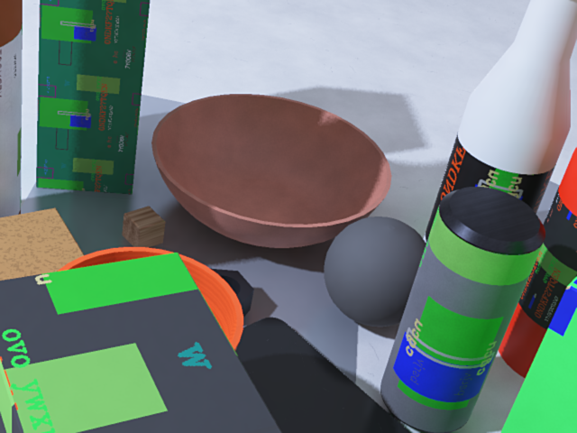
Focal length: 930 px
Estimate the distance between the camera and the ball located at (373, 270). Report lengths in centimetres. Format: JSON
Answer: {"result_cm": 53.0}
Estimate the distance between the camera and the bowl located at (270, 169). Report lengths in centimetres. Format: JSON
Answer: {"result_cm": 68.5}
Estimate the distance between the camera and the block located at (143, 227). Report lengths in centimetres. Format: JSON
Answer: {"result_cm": 58.2}
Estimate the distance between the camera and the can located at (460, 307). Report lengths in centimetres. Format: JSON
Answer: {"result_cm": 45.3}
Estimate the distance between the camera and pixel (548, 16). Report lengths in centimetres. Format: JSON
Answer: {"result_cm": 48.8}
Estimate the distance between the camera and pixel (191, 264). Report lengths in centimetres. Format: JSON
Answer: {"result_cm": 44.0}
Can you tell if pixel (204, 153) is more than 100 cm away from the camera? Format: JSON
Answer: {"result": false}
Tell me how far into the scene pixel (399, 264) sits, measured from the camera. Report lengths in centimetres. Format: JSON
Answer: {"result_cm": 53.1}
